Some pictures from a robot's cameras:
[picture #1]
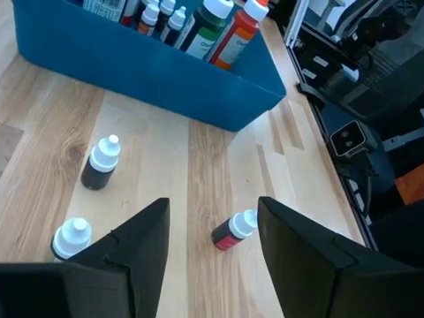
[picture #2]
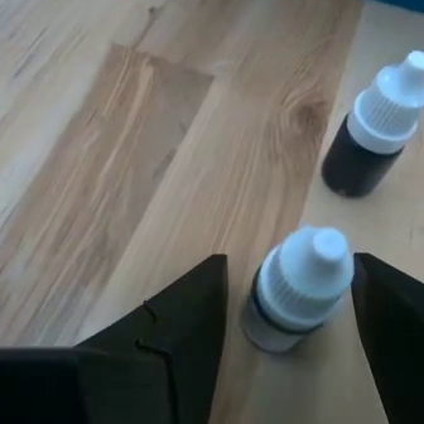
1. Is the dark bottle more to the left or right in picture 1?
left
